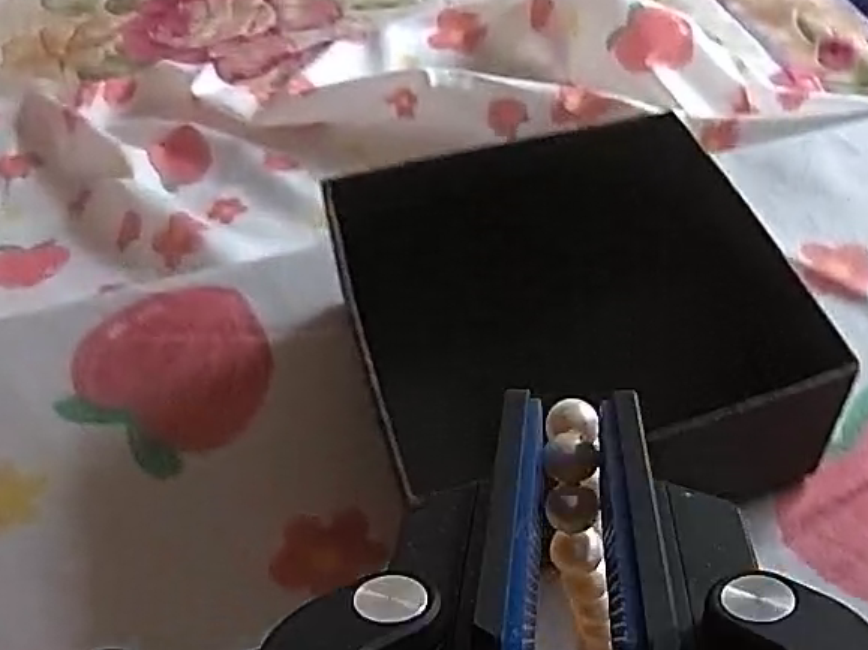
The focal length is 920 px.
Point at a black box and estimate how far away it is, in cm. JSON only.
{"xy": [592, 262], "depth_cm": 33.6}
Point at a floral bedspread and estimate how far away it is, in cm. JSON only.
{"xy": [27, 385], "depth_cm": 29.1}
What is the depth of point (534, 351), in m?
0.32
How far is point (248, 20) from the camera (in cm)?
101.9
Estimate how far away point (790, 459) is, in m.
0.26
